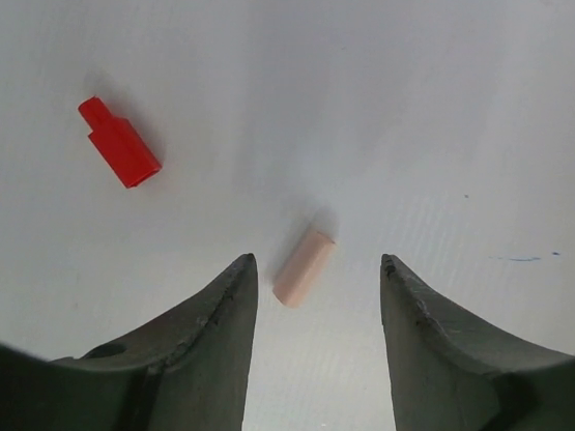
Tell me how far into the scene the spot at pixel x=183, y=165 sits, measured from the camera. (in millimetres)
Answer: Approximately 175 millimetres.
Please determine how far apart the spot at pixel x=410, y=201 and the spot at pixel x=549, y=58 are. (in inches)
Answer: Approximately 3.1 inches.
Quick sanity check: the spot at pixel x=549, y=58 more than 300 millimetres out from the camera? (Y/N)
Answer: N.
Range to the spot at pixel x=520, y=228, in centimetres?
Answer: Approximately 17.6 centimetres.
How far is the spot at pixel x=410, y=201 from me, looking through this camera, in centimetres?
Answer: Approximately 17.5 centimetres.
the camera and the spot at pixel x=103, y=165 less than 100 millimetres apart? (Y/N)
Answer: N.
